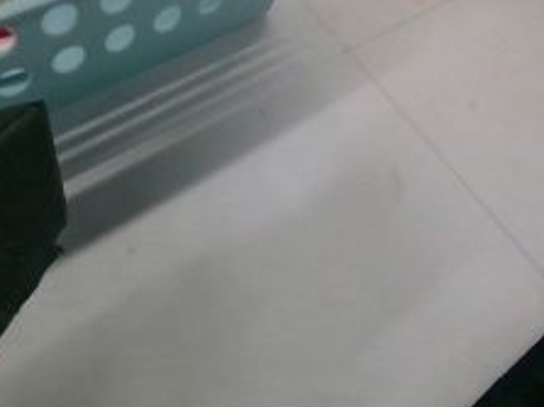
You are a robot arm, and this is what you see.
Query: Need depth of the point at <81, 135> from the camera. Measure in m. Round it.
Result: 0.15 m
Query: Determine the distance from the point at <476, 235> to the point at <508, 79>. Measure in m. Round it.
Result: 0.07 m
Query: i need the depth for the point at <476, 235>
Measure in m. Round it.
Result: 0.16 m
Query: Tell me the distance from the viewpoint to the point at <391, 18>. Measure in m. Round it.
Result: 0.19 m
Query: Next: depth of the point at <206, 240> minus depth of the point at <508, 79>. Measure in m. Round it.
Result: -0.05 m
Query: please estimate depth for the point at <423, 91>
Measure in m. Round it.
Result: 0.18 m
